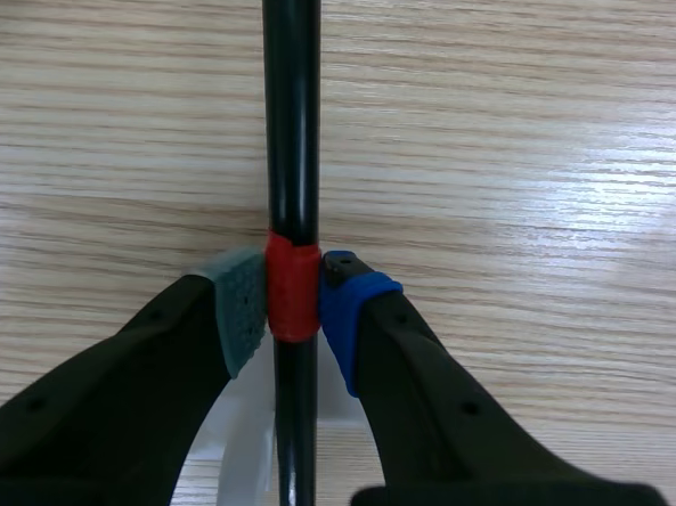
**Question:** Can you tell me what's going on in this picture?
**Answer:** A black two-fingered gripper is holding a glossy black rod by a red band around it, above a light wood-grain surface.

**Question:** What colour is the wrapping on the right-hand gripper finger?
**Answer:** Blue

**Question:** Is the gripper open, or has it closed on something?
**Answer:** Closed on something

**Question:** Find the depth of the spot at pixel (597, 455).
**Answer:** 7.6 inches or so.

